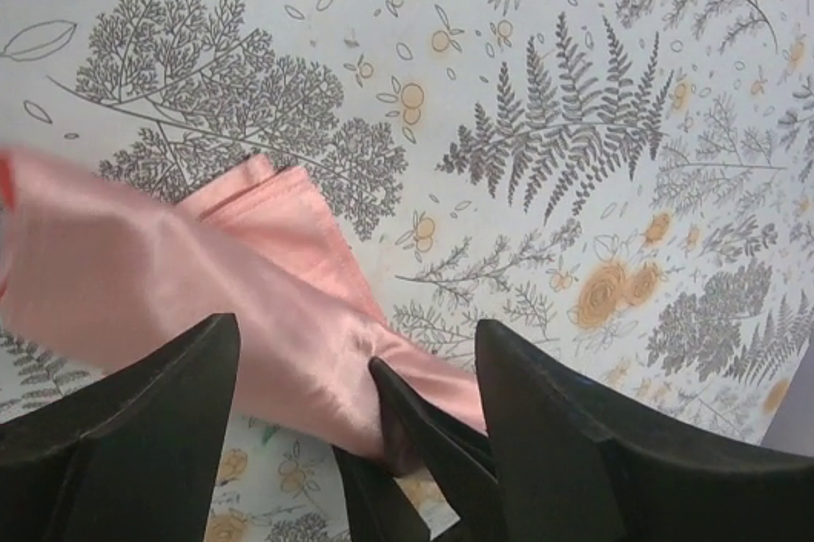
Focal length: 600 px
Input: Can you tell me the distance from the gripper's fingers to the salmon-pink napkin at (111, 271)?
Output: 8.3 centimeters.
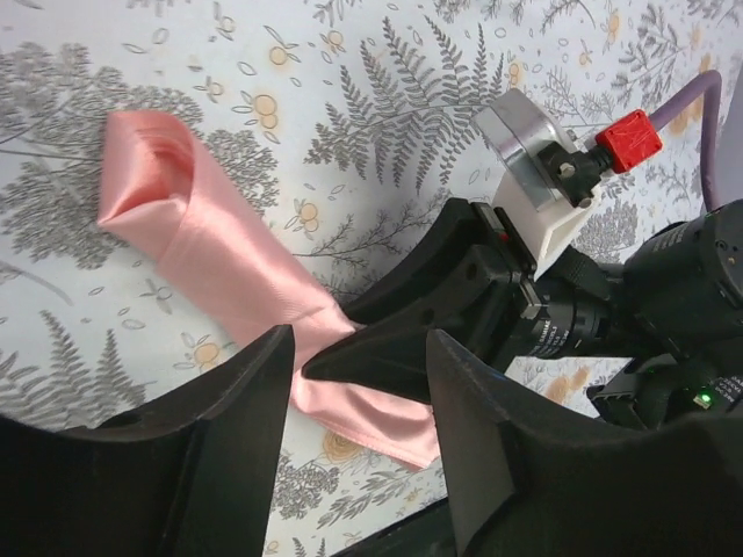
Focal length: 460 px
Input: Can you tell me the distance from the gripper's fingers to the salmon-pink napkin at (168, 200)?
Output: 10.2 centimeters.
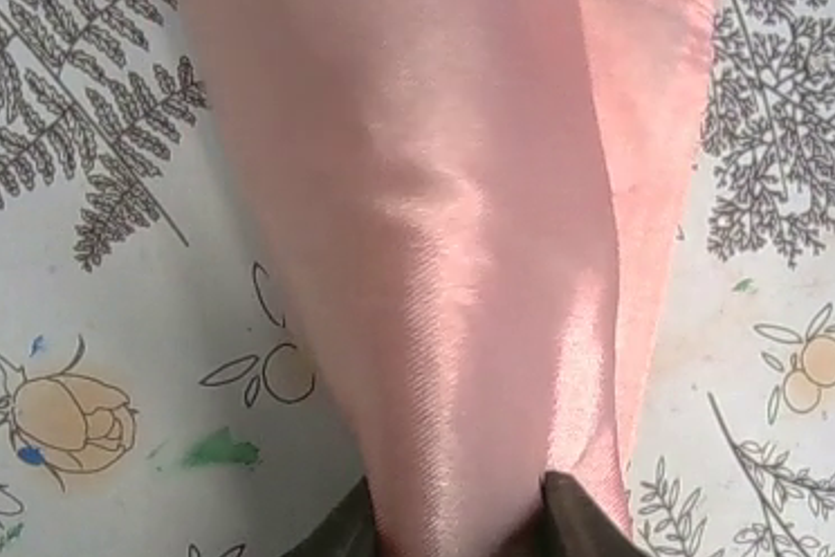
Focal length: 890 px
Input: Can you tell me the distance from the gripper's fingers to the salmon-pink napkin at (447, 25)?
Output: 7.4 centimeters.
